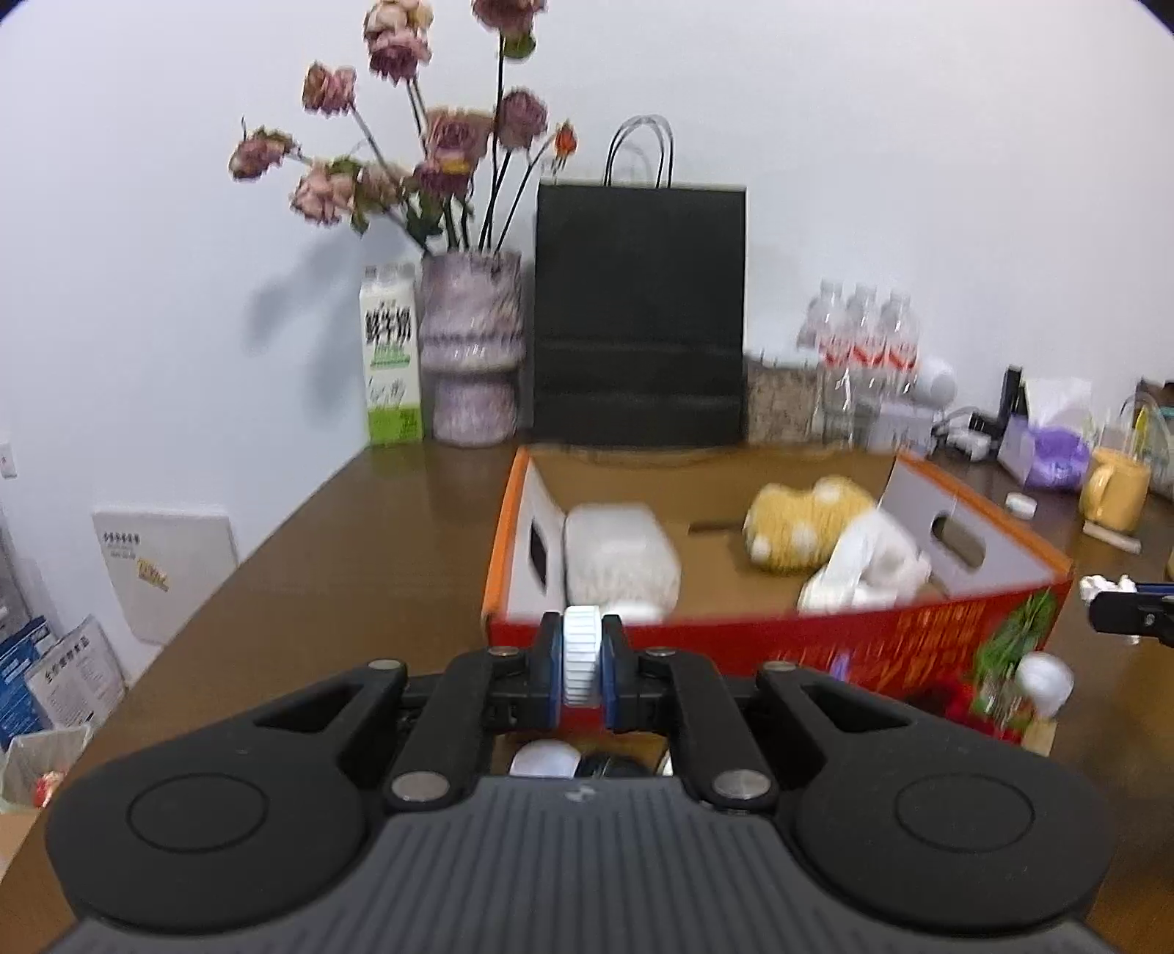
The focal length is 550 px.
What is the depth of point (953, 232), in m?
0.67
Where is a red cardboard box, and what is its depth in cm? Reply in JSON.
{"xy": [844, 646], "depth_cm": 22.0}
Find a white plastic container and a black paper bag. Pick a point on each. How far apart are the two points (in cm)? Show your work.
White plastic container: at (621, 555), depth: about 32.4 cm
Black paper bag: at (639, 316), depth: about 63.1 cm
Difference in the image plane: about 25.0 cm
Depth difference = 63.1 - 32.4 = 30.7 cm
Total distance = sqrt(difference in the image plane^2 + depth difference^2) = sqrt(25.0^2 + 30.7^2) = 39.6 cm
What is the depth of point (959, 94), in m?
0.57
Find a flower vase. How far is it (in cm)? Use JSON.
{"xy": [474, 360], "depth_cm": 63.5}
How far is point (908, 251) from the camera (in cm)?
68.7
